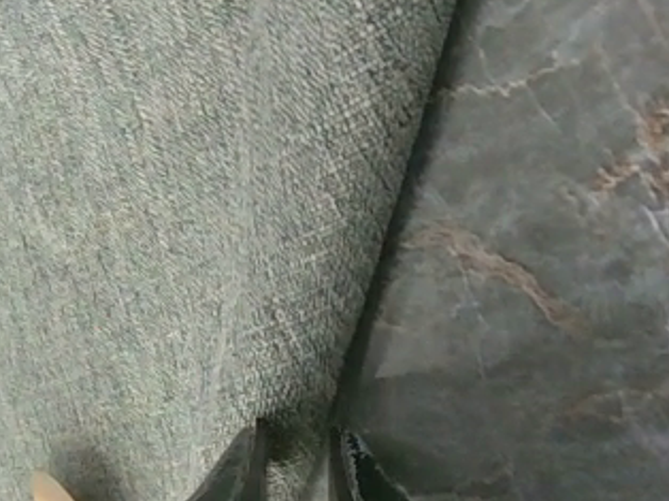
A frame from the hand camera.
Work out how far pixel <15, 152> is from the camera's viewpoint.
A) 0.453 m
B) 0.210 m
B
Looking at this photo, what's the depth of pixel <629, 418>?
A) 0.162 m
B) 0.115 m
B
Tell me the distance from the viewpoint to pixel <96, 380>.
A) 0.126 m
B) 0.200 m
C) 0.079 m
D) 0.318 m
B
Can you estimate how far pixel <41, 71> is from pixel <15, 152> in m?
0.024 m
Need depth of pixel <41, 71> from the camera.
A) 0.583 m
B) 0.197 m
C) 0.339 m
B
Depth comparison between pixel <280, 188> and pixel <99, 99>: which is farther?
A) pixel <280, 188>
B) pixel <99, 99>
B
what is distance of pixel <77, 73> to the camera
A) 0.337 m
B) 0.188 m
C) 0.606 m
B
